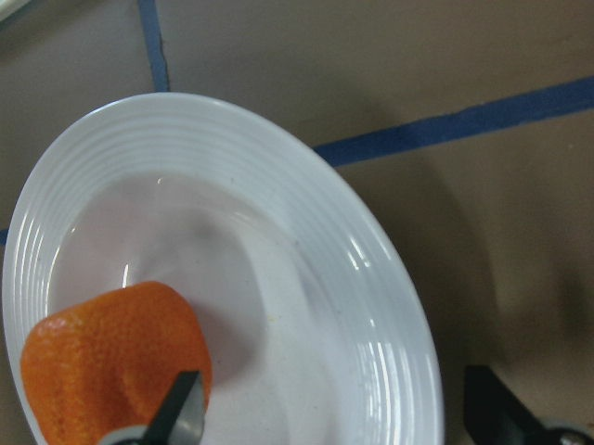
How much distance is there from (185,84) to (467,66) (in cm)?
12.3

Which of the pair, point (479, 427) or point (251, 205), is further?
point (251, 205)

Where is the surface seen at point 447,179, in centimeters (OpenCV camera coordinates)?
(5.3, -1.5, 15.4)

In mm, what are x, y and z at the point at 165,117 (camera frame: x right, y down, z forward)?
(-51, -41, 167)

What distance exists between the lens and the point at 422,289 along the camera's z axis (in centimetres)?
16.2

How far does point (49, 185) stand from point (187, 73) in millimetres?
83

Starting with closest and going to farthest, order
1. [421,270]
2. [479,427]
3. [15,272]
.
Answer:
[479,427], [421,270], [15,272]

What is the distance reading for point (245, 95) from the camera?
0.186 metres

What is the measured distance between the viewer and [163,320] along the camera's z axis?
172mm

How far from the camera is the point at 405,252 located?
16.3 centimetres

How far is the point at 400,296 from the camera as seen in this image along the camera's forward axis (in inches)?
5.30

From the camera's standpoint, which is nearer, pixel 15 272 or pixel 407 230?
pixel 407 230

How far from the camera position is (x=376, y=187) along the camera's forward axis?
0.165 metres

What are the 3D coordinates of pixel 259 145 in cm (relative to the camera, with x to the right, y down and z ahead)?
(-1.4, -2.7, 15.0)

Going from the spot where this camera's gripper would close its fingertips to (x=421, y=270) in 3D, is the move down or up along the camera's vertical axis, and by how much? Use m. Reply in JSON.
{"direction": "up", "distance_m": 0.040}

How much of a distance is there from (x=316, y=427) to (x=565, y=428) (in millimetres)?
99

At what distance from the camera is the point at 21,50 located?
24.7cm

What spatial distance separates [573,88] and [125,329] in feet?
0.570

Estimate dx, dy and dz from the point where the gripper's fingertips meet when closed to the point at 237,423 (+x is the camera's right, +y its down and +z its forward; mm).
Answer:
(-40, 36, 40)

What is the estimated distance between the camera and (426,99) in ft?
0.505

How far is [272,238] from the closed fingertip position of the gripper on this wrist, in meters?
0.056

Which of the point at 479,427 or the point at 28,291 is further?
the point at 28,291

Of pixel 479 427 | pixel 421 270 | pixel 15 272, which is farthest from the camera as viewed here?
pixel 15 272

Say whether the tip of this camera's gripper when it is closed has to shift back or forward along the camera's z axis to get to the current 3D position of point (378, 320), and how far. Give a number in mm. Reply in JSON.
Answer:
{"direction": "back", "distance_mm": 19}

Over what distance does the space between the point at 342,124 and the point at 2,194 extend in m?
0.230

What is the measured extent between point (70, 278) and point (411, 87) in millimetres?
183

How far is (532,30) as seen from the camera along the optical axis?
13.7 centimetres
